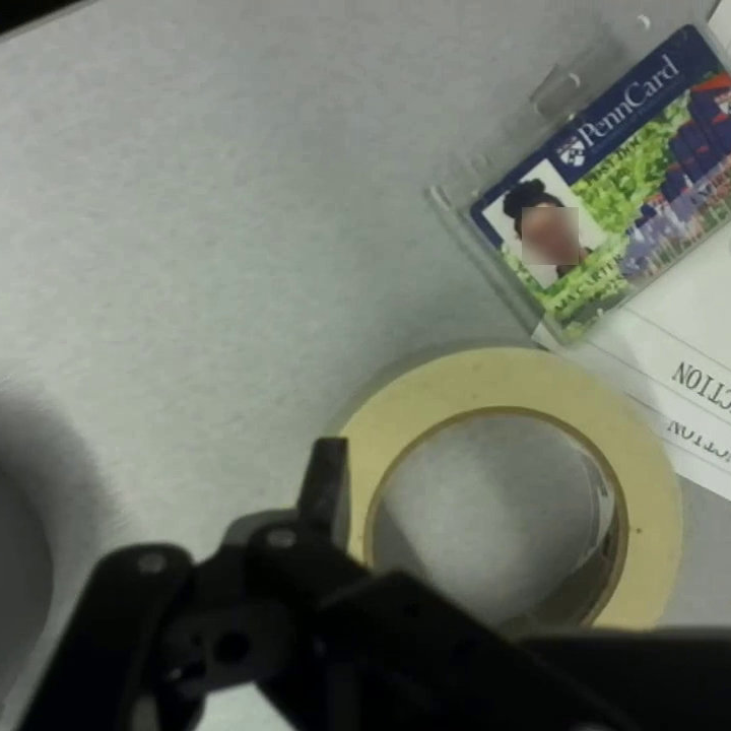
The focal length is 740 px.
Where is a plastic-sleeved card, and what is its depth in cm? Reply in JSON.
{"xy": [672, 150], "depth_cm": 22.4}
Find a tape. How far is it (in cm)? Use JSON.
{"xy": [469, 384], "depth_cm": 21.4}
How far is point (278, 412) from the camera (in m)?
0.234
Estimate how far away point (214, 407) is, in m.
0.232
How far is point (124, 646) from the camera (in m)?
0.092
